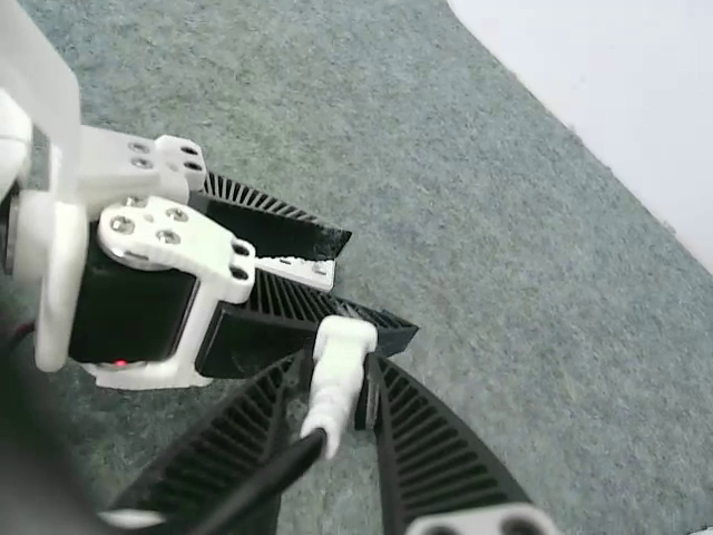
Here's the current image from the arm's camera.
Q: Tell me how far into the scene the surface at (x=436, y=128) sits, measured from the camera. Give it in inches. Just the number.
A: 14.2
Q: What is the distance between the camera and the surface at (x=315, y=509) (inches)? Just the number.
A: 9.8
Q: How far is the surface at (x=290, y=390) away from the surface at (x=422, y=415) (inches)? Just the number.
A: 1.2
Q: does the camera sit more than 2 inches from the surface at (x=422, y=415)
A: yes
Q: How far apart, point to point, are the surface at (x=292, y=371) and the surface at (x=367, y=368) (inches)? Just the number.
A: 0.7
Q: Give me the range from the camera to the surface at (x=290, y=390). Give it in inches. Just the number.
A: 4.3
